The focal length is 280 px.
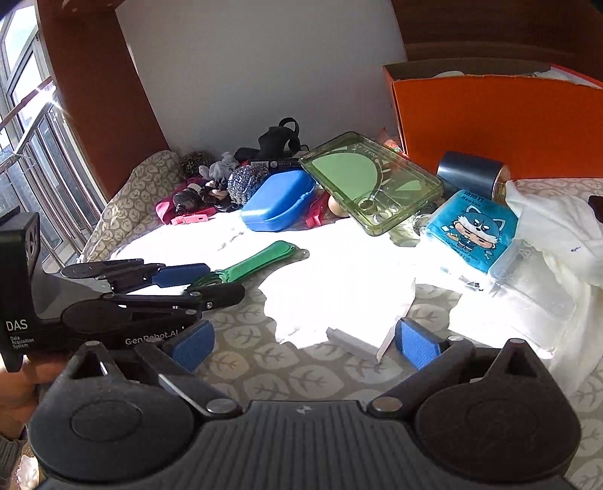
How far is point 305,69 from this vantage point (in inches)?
13.98

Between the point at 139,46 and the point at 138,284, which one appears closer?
the point at 138,284

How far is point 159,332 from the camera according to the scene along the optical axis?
13.6 centimetres

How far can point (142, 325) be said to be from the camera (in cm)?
12.9

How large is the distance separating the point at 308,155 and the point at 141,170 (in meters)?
0.332

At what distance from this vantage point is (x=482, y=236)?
0.149 m

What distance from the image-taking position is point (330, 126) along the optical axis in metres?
0.410

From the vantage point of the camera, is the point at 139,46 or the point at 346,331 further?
the point at 139,46

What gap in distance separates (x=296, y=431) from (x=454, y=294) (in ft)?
0.430

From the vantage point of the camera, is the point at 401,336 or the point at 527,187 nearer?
the point at 401,336

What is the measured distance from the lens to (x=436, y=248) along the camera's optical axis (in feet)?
0.502

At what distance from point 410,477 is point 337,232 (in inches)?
8.00

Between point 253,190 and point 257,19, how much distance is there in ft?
0.944

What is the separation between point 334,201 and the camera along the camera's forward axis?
23.5 cm

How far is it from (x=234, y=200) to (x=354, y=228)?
6.09 inches

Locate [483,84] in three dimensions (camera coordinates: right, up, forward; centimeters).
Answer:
(14.4, 13.9, 16.2)

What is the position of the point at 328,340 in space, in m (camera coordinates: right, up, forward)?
(0.012, -0.047, 0.151)

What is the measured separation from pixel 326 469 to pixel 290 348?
0.118 metres

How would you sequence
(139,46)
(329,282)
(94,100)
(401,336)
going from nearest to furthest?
(401,336), (329,282), (94,100), (139,46)

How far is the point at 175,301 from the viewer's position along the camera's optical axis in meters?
0.156

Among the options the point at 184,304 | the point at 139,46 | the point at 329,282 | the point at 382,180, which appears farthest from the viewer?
the point at 139,46

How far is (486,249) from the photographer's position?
141 millimetres

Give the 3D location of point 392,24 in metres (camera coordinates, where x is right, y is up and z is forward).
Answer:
(0.120, 0.321, 0.278)
